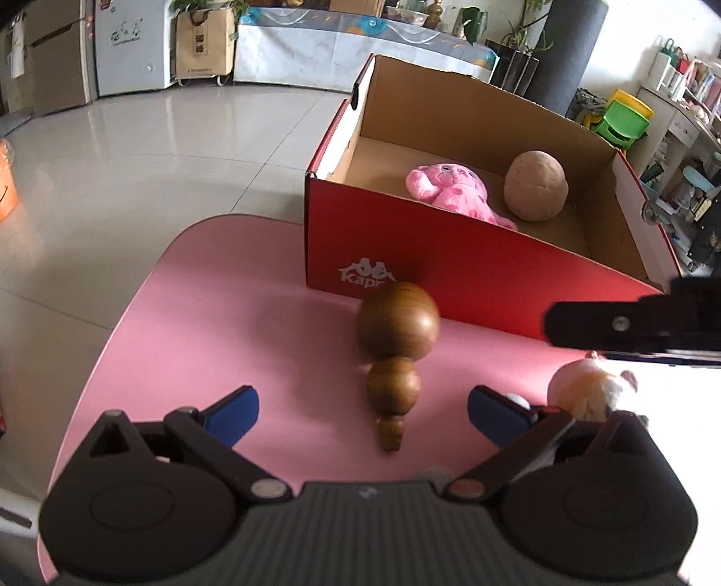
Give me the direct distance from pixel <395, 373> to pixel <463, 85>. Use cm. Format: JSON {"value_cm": 30.9}
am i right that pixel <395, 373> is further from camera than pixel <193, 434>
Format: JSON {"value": true}
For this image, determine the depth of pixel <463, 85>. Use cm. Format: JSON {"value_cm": 29.2}
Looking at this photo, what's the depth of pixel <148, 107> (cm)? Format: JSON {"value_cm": 104.5}
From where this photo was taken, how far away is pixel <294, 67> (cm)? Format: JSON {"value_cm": 123.4}
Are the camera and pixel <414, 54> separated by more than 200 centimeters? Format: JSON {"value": false}
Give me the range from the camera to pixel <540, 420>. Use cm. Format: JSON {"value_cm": 9.4}
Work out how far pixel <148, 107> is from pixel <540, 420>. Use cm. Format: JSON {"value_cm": 169.0}
